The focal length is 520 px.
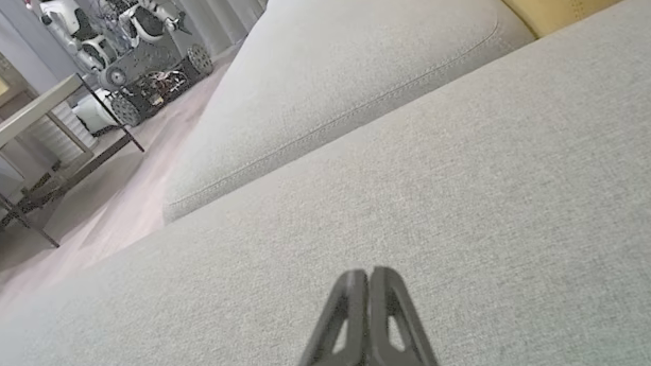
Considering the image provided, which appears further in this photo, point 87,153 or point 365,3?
point 87,153

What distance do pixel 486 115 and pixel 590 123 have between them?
8.2cm

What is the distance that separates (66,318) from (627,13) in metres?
0.536

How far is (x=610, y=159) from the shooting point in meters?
0.254

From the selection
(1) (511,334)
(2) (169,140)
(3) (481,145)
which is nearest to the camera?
(1) (511,334)

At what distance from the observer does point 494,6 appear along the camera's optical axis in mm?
680

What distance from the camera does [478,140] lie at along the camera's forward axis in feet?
1.092

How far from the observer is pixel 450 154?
0.337m

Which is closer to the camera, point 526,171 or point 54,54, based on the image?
point 526,171

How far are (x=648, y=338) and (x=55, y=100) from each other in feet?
8.262

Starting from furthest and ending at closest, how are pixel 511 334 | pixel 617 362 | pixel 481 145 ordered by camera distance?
pixel 481 145, pixel 511 334, pixel 617 362

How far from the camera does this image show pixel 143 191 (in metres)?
2.152

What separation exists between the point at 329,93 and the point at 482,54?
19.3 centimetres

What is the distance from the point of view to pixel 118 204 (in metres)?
2.223

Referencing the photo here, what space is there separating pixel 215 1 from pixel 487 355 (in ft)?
12.873

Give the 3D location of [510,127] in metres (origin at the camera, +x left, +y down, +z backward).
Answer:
(-0.116, -0.034, -0.325)

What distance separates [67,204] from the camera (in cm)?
270.7

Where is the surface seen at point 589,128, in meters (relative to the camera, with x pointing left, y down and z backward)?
(-0.145, -0.030, -0.283)

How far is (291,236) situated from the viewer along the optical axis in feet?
1.189

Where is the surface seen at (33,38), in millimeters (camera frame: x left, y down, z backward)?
(2046, -1003, -3932)

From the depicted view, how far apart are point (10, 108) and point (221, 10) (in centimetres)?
150.8

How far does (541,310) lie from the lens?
0.682ft

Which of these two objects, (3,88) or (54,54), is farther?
(54,54)
